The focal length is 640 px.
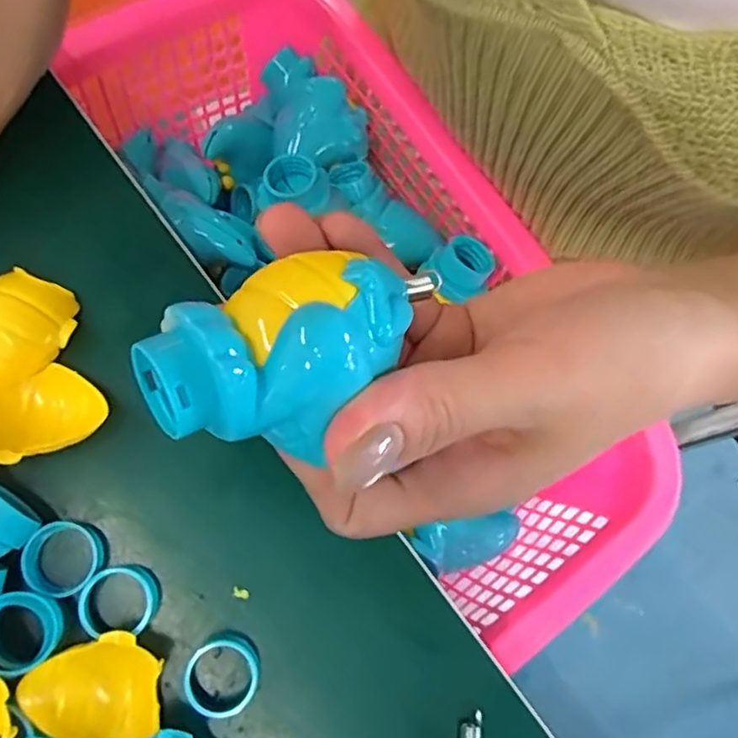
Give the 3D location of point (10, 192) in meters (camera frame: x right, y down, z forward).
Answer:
(-0.142, -0.070, 0.247)

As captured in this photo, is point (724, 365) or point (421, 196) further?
point (421, 196)

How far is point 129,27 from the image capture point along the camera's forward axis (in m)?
0.310

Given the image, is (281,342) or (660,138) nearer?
(281,342)

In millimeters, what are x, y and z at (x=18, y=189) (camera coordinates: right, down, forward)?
(-139, -71, 248)

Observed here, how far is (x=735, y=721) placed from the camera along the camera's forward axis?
1.071m

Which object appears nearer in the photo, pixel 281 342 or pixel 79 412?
pixel 281 342

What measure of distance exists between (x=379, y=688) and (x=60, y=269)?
0.209 m

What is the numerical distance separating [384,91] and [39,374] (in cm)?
22.1

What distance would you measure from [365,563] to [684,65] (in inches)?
7.94

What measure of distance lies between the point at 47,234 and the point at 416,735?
0.795ft

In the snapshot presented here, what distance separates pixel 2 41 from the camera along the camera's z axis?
8.35 inches

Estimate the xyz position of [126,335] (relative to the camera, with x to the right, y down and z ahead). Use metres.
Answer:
(-0.099, -0.014, 0.257)

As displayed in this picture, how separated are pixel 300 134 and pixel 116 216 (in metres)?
0.120

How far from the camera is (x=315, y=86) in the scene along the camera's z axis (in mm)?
336

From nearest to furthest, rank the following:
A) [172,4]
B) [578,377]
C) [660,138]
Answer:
[578,377]
[660,138]
[172,4]

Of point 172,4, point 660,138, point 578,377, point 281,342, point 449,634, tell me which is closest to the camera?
point 281,342

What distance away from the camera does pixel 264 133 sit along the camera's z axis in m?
0.347

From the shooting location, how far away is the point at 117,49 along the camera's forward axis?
313 millimetres

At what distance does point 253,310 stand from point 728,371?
126 millimetres

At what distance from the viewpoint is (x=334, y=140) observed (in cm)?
34.5

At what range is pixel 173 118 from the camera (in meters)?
0.367

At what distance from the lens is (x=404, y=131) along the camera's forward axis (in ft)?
1.108
